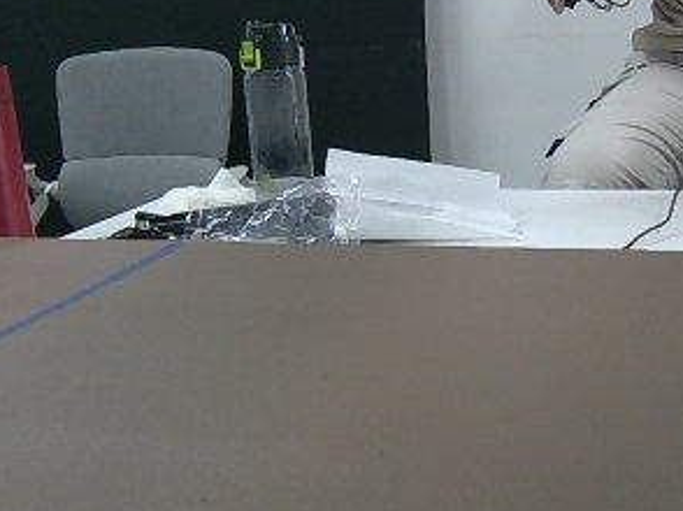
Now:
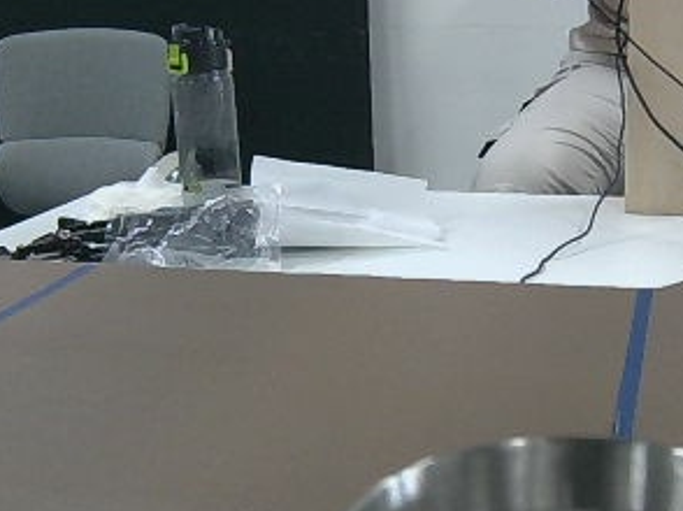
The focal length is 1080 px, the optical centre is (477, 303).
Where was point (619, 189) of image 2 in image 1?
out of view
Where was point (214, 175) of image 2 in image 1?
[287, 172]
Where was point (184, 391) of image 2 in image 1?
[290, 347]
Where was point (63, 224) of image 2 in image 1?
[142, 218]
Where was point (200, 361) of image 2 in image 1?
[303, 321]
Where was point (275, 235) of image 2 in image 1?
[353, 226]
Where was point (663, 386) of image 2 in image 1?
out of view
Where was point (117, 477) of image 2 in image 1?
[233, 422]
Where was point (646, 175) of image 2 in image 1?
out of view
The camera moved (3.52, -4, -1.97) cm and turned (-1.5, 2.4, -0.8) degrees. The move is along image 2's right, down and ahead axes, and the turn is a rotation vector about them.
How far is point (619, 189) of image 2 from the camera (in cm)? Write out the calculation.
In image 1: out of view, so can't triangulate
Depth: about 148.0 cm
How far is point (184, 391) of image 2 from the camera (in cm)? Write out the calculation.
In image 1: (290, 347)
Lens distortion: small
Without the rotation = (290, 347) rotated by (1.5, -2.4, 0.8) degrees = (243, 316)
Shift in y = 316 - 391 = -75 px
Pixels from centre = 316 - 303 = 13 px
Depth = (focal length * move down - pixels from centre * move ahead) / shift = (1080 * (-4) - 13 * (-1.97)) / (-75) = (-4320 - (-25.61)) / (-75) = -4294.39 / (-75) = 57.3 cm
